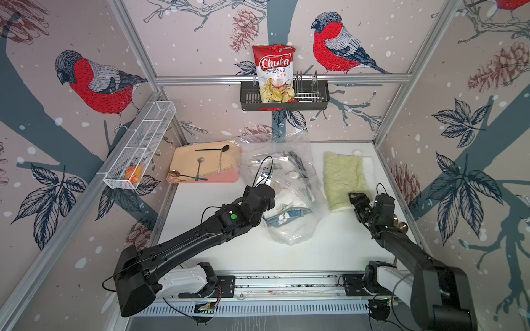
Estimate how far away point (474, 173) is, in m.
0.682
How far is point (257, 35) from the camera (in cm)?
84.2
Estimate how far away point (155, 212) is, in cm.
96.8
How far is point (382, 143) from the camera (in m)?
1.246
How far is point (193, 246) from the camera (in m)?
0.456
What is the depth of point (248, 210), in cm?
54.6
